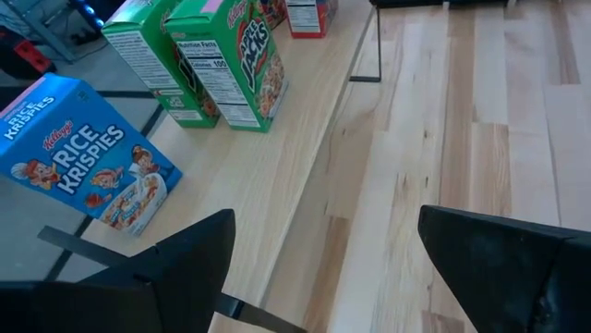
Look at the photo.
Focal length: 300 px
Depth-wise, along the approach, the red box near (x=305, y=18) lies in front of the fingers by 290 millimeters.
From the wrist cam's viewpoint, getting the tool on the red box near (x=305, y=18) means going up.
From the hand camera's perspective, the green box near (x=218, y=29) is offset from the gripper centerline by 77 millimeters up.
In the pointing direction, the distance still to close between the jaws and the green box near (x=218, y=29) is 136 millimeters.
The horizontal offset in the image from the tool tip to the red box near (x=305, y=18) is 3 millimeters left.
